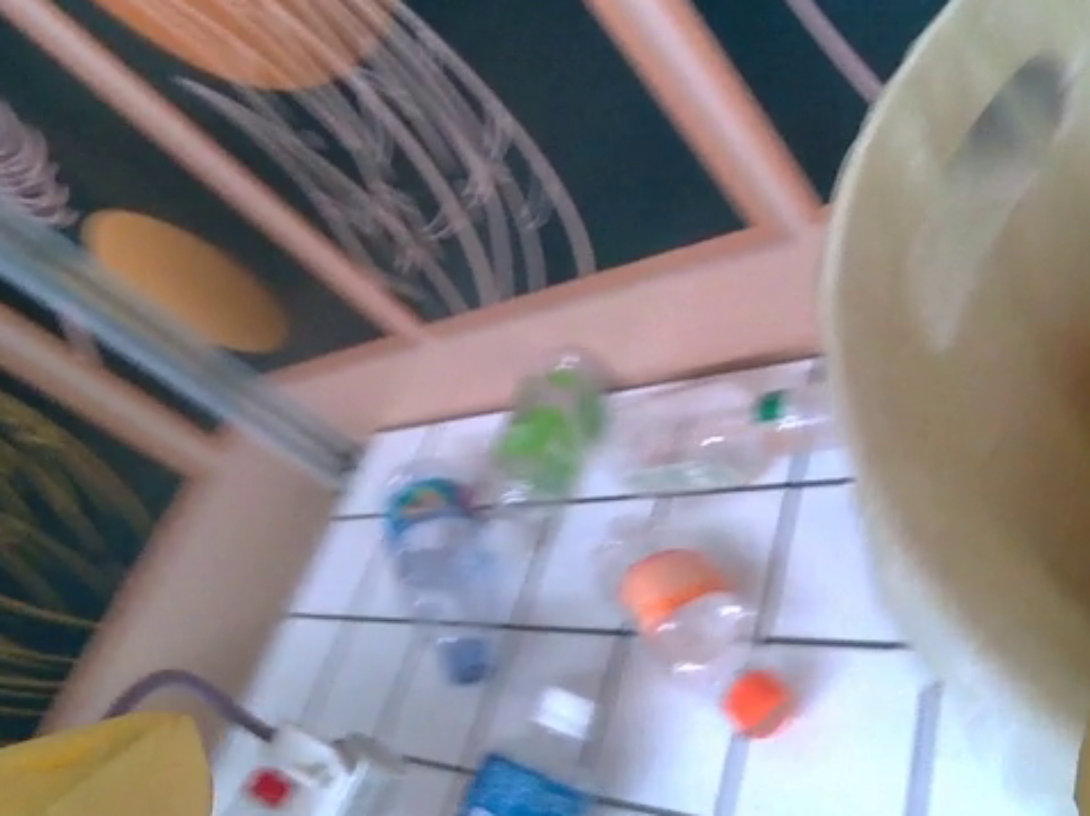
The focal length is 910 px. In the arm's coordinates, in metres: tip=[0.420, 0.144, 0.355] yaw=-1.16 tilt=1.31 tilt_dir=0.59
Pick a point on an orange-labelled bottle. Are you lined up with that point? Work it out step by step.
Orange-labelled bottle: at (677, 595)
Where the gripper would land if it went straight down: below the image
Error right in the image ≈ -0.158 m
Error up in the image ≈ 0.240 m
Image right, in the arm's axes = (cos(yaw), sin(yaw)) = (cos(-1.16), sin(-1.16)) = (0.399, -0.917)
Image up, in the arm's axes = (-sin(yaw), cos(yaw)) = (0.917, 0.399)
Move = error right * image right + error up * image up = -0.158 * (0.399, -0.917) + 0.240 * (0.917, 0.399) = (0.157, 0.241) m
Goal = tip + move = (0.420, 0.144) + (0.157, 0.241) = (0.577, 0.385) m
Length of the move = sqrt(0.157^2 + 0.241^2) = 0.288 m
Lined up (within 0.02 m)? 0.288 >= 0.02, so no
